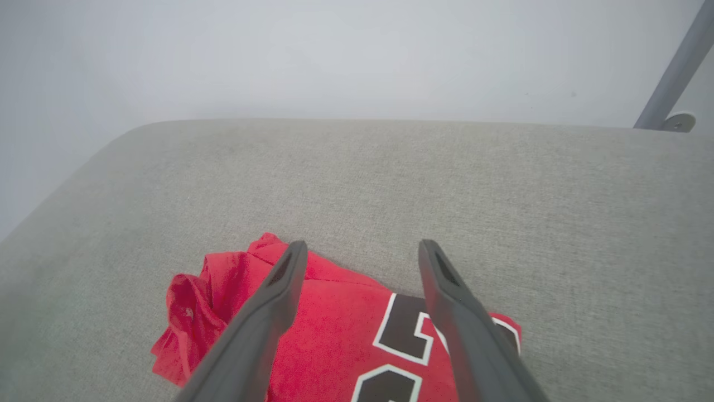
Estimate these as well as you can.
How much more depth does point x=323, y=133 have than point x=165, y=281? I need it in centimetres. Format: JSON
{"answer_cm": 13.3}
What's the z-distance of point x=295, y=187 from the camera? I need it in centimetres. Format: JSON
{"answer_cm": 32.2}
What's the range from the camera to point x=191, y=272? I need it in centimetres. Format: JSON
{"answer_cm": 27.0}
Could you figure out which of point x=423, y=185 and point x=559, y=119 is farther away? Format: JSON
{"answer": "point x=559, y=119"}
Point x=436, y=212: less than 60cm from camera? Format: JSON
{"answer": true}
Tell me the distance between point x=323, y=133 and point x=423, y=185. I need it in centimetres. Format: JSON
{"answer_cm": 18.4}
